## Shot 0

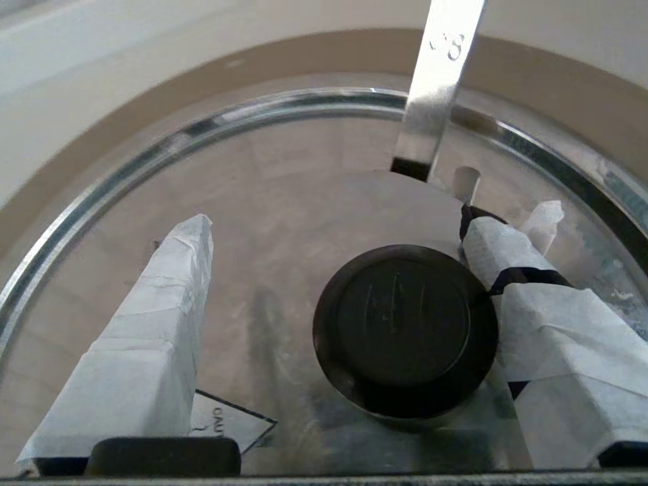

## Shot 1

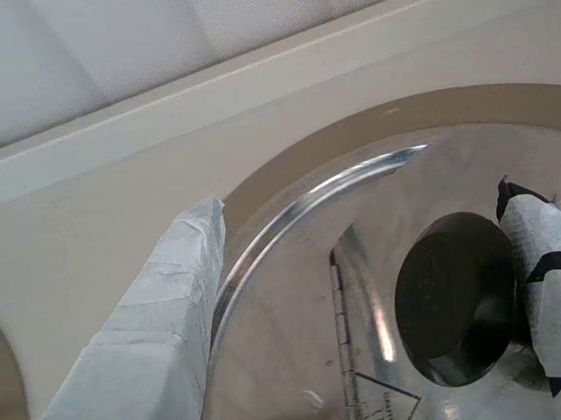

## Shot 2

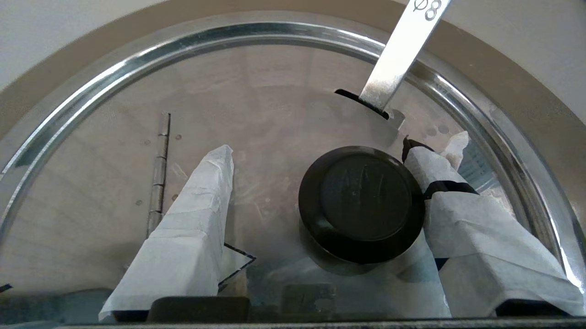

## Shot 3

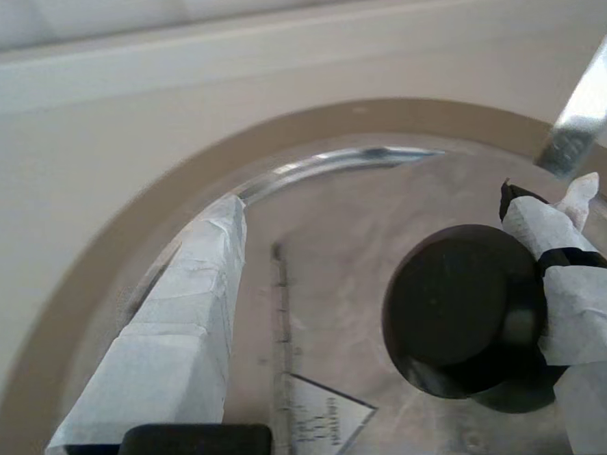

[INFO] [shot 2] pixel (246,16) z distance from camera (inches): 6.9
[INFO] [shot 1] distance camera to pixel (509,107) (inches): 8.4
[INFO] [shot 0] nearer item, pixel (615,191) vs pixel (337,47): pixel (615,191)
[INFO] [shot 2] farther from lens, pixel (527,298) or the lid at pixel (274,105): lid at pixel (274,105)
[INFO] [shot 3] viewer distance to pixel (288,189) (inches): 8.0
